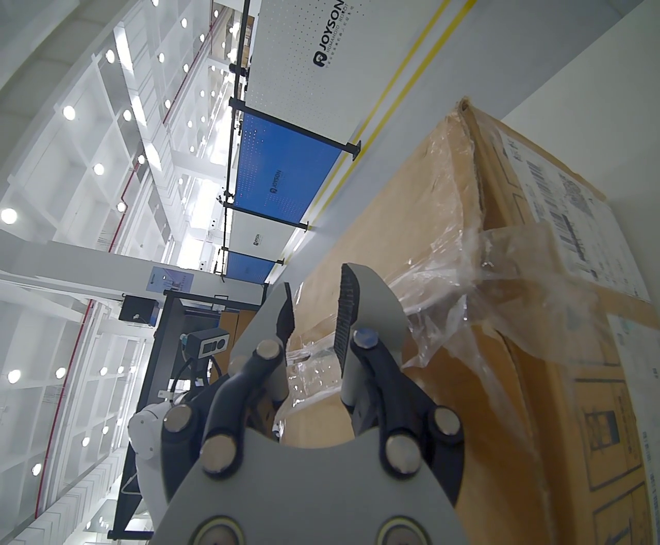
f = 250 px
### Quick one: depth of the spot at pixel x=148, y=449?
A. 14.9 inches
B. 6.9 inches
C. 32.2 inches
A

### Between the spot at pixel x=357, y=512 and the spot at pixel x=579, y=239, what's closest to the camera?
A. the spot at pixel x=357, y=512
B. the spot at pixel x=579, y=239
A

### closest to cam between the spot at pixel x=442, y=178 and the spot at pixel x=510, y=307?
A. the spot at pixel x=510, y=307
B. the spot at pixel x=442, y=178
A

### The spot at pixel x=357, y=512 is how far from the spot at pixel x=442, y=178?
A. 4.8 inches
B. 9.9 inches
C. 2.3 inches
A

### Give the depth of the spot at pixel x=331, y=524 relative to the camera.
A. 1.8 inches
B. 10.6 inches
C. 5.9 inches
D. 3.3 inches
A

